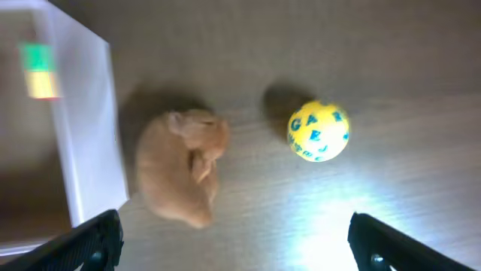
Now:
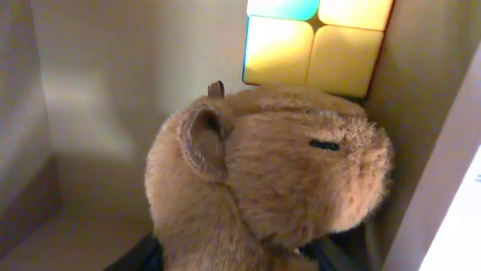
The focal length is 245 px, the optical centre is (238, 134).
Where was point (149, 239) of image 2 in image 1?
on the gripper
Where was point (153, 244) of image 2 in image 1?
on the gripper
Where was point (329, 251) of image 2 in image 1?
on the gripper
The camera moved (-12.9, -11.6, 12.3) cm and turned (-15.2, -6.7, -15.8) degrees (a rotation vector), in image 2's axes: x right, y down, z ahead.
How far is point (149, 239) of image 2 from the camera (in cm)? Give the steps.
Match in image 1: it moves with the camera, so can't triangulate
Depth by eye ≈ 6.8 cm
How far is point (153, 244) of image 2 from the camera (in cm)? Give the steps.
Match in image 1: it moves with the camera, so can't triangulate
Depth by eye ≈ 6.6 cm
